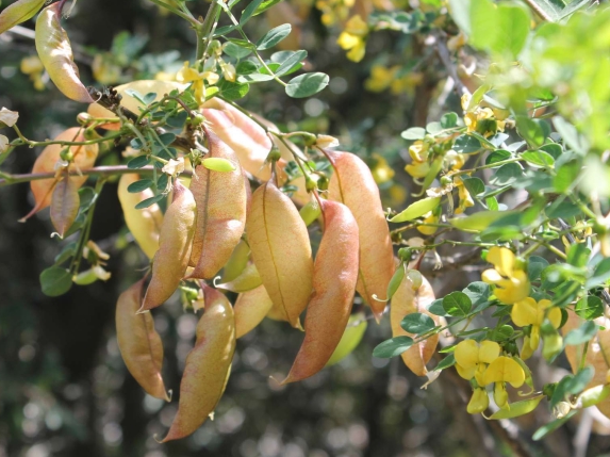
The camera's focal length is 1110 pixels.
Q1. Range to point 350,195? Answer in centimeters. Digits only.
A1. 44.8

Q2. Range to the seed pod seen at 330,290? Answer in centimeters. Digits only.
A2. 41.3

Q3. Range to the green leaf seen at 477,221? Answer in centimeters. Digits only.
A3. 34.5

